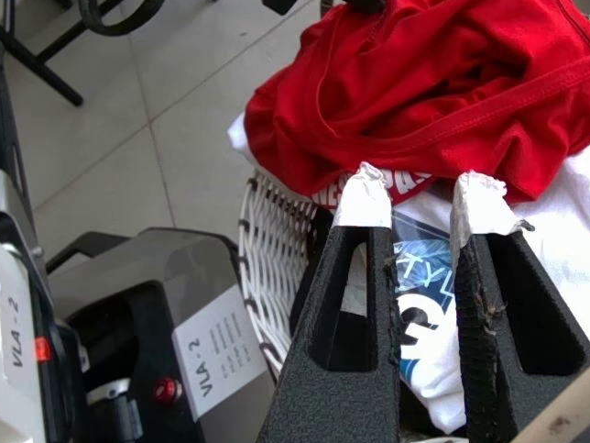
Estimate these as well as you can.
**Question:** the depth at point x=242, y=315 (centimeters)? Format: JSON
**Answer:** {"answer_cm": 60.0}

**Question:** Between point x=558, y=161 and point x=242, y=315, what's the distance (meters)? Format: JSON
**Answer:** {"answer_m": 0.350}

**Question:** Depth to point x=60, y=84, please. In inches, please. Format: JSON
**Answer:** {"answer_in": 57.0}

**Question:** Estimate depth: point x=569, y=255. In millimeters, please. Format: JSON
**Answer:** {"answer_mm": 337}

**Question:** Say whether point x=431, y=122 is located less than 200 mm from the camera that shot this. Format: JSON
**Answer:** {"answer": false}

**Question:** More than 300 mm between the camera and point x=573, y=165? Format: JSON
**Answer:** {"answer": true}

